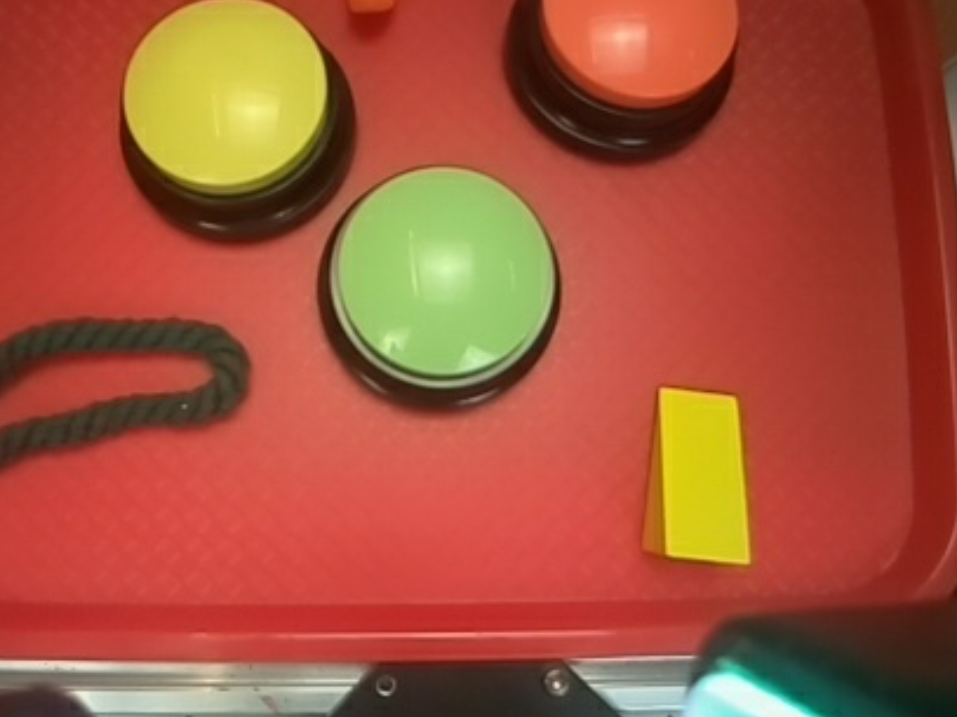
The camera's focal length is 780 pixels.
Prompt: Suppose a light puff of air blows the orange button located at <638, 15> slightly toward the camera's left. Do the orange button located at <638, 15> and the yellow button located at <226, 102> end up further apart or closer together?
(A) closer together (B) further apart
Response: A

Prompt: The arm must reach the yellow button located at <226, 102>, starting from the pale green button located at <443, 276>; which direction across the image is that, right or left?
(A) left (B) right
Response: A

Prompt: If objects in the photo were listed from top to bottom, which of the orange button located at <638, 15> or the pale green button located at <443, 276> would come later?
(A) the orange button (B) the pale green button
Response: B

